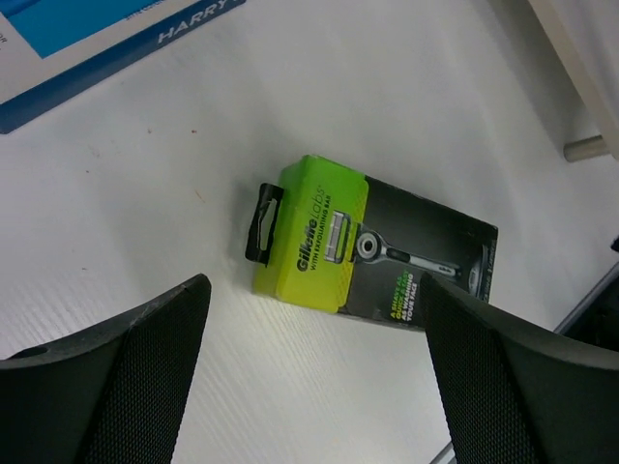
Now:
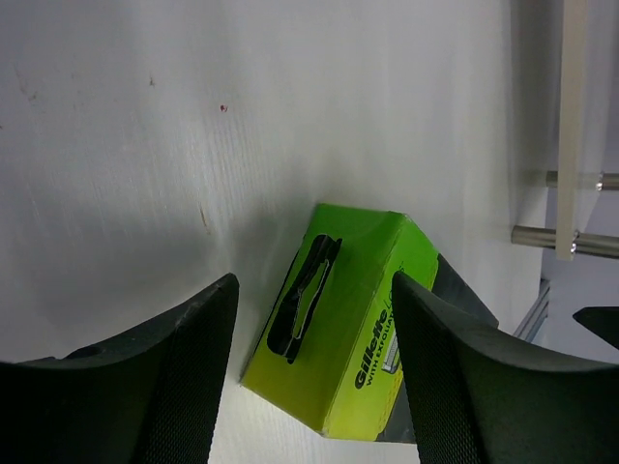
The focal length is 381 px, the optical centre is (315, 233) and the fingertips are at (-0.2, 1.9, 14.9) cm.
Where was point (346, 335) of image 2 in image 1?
[286, 239]
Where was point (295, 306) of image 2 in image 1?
[256, 230]
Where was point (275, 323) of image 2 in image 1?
[247, 244]
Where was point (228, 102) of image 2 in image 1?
[197, 127]
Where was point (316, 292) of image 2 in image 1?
[272, 220]
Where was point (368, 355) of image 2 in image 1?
[304, 249]
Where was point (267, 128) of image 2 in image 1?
[227, 133]
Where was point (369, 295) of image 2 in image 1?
[293, 210]
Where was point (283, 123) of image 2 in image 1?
[239, 127]
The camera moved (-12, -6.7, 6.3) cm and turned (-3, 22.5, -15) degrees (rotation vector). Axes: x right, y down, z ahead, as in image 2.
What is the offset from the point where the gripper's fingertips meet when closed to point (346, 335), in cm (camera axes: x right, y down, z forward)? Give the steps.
Match in image 1: (286, 239)
Lens distortion: small
Without the rotation = (286, 239) rotated by (3, -22.5, 15) degrees = (126, 189)
Parallax in x = 126 - 346 = -220 px
Pixels from centre = 126 - 315 = -189 px
Depth = (focal length * move right - pixels from centre * move ahead) / parallax = (381 * (-12) - (-189) * 6.3) / (-220) = (-4572 - (-1190.7)) / (-220) = -3381.3 / (-220) = 15.4 cm
Right of the camera = (x - centre x) * depth / focal length = (346 - 315) * 15.4 / 381 = 1.3 cm
Down from the camera = (y - centre y) * depth / focal length = (335 - 233) * 15.4 / 381 = 4.1 cm
From the fingertips = (right, down, depth) - fingertips = (1.3, 4.1, 15.4) - (-0.2, 1.9, 14.9) = (1.5, 2.2, 0.5) cm
Between the fingers? no
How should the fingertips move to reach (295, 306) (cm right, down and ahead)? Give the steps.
Match in image 1: (256, 230)
Lens distortion: small
Without the rotation = (256, 230) rotated by (3, -22.5, 15) degrees = (91, 169)
Parallax in x = 91 - 295 = -204 px
Pixels from centre = 91 - 315 = -224 px
Depth = (focal length * move right - pixels from centre * move ahead) / parallax = (381 * (-12) - (-224) * 6.3) / (-204) = (-4572 - (-1411.2)) / (-204) = -3160.8 / (-204) = 15.5 cm
Right of the camera = (x - centre x) * depth / focal length = (295 - 315) * 15.5 / 381 = -0.8 cm
Down from the camera = (y - centre y) * depth / focal length = (306 - 233) * 15.5 / 381 = 3.0 cm
From the fingertips = (right, down, depth) - fingertips = (-0.8, 3.0, 15.5) - (-0.2, 1.9, 14.9) = (-0.6, 1.1, 0.6) cm
Between the fingers? maybe
